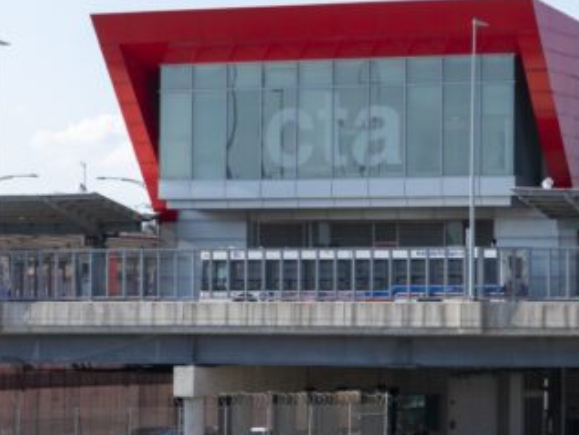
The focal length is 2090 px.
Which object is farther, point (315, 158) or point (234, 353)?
point (315, 158)

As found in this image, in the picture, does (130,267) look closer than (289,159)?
Yes

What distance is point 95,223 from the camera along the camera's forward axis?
7815 cm

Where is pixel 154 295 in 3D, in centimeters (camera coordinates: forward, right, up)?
(6375, -412, -236)

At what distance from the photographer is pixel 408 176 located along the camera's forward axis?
3038 inches

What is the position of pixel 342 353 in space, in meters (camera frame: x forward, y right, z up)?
(60.40, 1.53, -3.93)

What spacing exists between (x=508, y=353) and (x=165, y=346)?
429 inches

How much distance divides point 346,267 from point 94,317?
853 centimetres

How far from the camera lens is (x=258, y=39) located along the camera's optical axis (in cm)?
7820

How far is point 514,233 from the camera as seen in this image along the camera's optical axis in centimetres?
7705

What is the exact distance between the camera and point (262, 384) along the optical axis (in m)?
68.3

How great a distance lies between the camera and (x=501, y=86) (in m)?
75.9

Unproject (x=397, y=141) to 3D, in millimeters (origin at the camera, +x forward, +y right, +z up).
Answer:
(77304, 3990, 2806)

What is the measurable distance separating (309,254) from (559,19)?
49.5ft

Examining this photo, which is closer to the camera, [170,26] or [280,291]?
[280,291]

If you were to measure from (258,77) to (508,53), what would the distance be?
9876 millimetres

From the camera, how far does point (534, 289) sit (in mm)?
61633

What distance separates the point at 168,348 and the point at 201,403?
196cm

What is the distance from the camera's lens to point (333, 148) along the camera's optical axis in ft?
257

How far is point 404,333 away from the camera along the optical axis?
189ft

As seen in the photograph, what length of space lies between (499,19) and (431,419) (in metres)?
14.5
